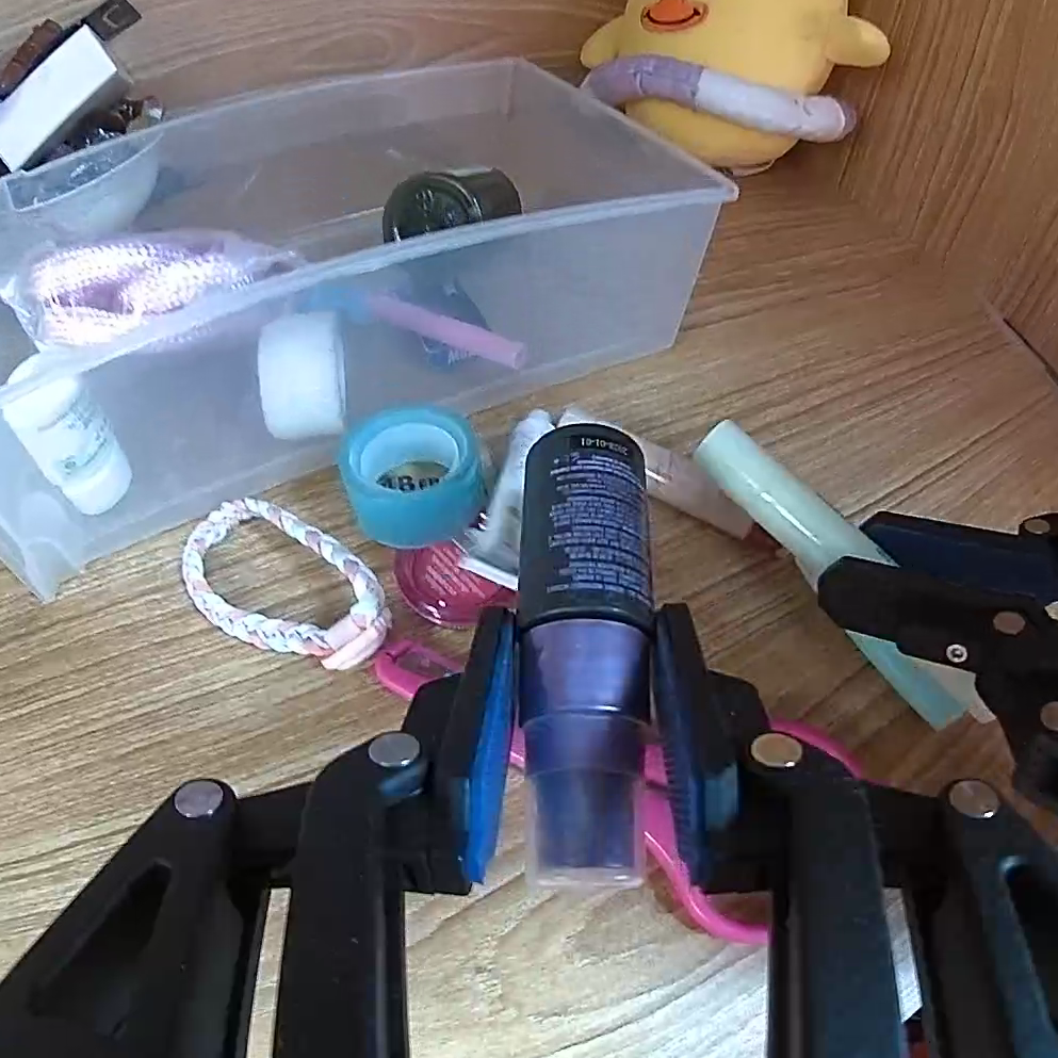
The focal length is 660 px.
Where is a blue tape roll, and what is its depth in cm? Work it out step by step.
Pixel: (402, 506)
Opposite edges: (346, 491), (481, 460)
Span in pixels = sqrt((481 - 346)^2 + (491 - 460)^2) = 139 px
Real span: about 3.7 cm
Distance from the camera = focal length * real span / span in pixels = 660 * 3.7 / 139 = 17.6 cm
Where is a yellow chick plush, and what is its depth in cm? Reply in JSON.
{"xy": [727, 39], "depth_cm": 29.4}
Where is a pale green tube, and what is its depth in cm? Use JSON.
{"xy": [810, 530], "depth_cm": 15.3}
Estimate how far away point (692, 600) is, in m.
0.186
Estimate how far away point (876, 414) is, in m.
0.253
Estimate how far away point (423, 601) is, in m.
0.162
